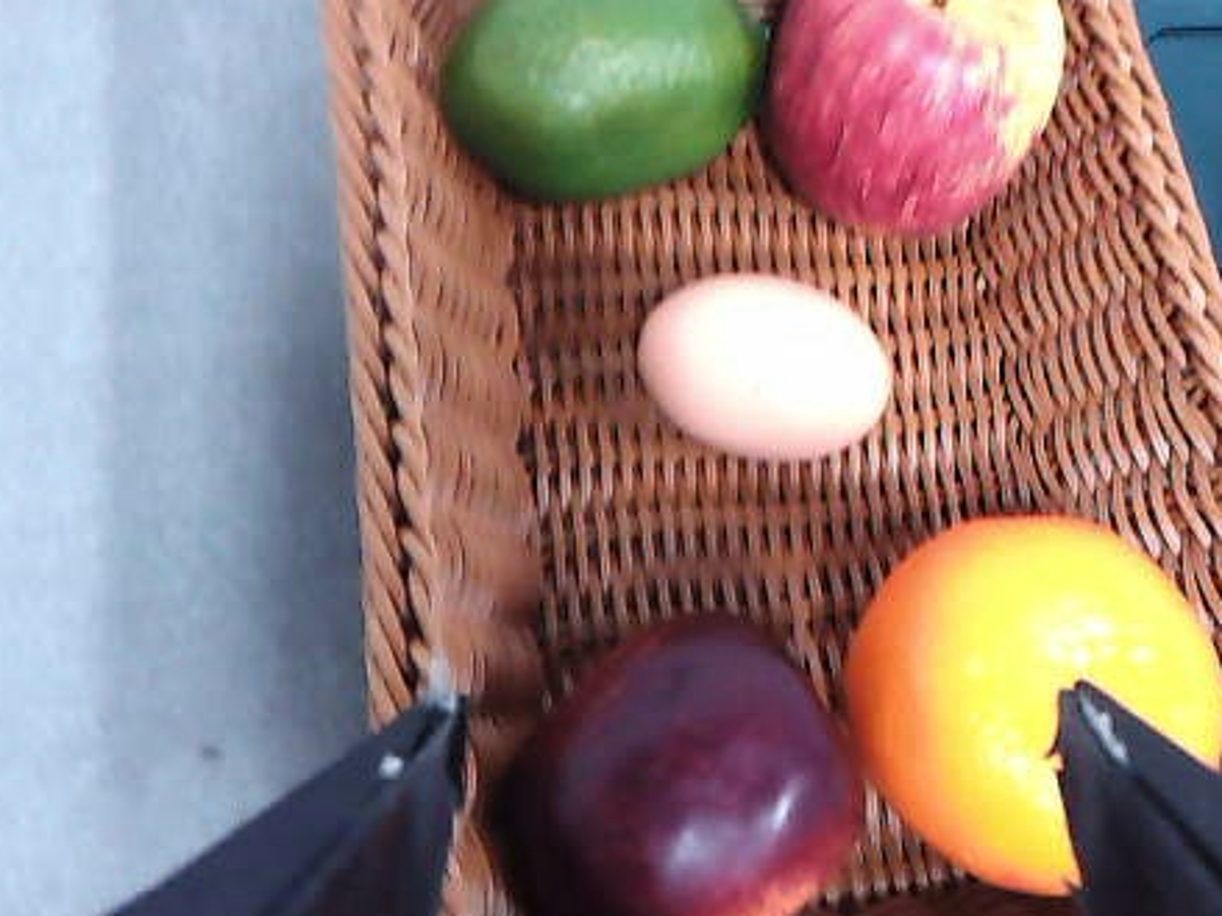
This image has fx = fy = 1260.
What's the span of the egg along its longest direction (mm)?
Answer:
59 mm.
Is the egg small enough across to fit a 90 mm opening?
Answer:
Yes.
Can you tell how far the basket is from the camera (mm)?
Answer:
301 mm.
